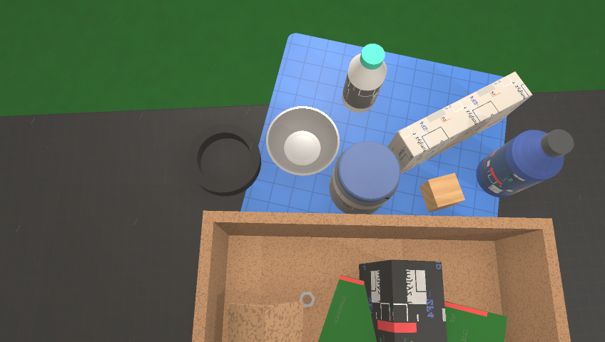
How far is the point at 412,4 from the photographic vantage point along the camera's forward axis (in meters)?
1.74

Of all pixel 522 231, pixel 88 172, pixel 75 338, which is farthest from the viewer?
pixel 88 172

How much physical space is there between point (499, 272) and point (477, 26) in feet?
4.76

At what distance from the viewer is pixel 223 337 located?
53.9 cm

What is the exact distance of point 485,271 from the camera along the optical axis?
0.57 meters

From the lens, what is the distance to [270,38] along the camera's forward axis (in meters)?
1.68

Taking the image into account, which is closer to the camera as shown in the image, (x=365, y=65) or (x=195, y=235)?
(x=365, y=65)

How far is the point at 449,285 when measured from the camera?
56.4 cm

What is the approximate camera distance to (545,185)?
610 millimetres

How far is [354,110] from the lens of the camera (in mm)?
630

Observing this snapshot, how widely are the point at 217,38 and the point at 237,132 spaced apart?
1.21 meters

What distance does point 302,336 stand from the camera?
50.5 centimetres

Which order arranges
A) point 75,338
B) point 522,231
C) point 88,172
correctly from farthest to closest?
point 88,172, point 75,338, point 522,231

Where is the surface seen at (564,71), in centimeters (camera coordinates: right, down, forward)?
(106.3, -40.4, 167.0)

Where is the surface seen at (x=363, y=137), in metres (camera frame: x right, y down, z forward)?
(0.092, -0.050, 0.624)

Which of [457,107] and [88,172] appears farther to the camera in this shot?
[88,172]

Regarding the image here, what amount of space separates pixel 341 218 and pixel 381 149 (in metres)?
0.11

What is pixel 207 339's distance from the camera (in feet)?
1.46

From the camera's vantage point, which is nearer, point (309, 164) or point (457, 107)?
point (457, 107)

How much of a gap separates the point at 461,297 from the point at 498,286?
0.06 metres

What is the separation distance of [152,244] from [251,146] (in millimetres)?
194

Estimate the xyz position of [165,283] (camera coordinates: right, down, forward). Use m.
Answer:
(-0.186, 0.153, 0.559)

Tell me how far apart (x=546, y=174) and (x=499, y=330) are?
194 mm
